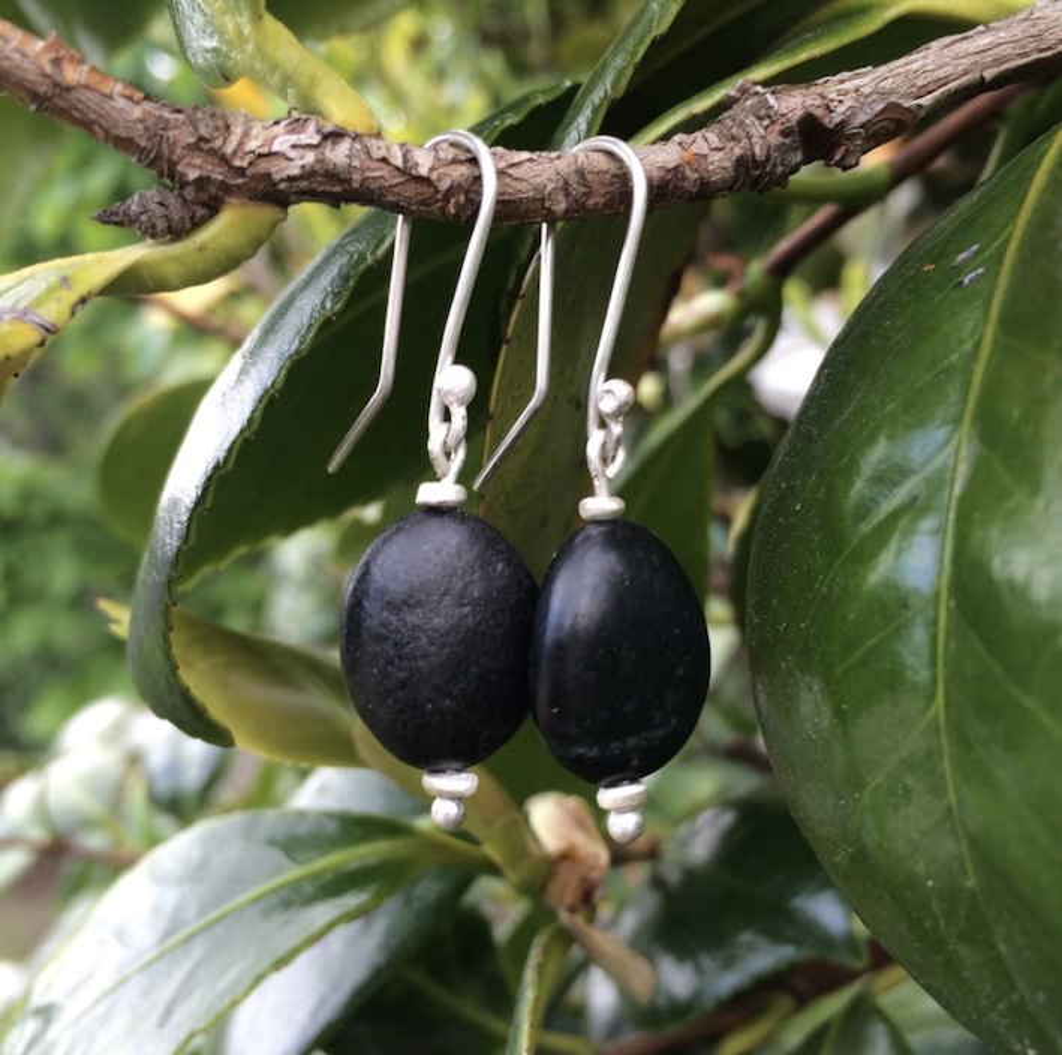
**The pair of earrings width?**
2.1 centimetres

**The earring at (614, 604) width?**
1.0 centimetres

**How long is the pair of earrings from one end to the other?**
4.5 centimetres

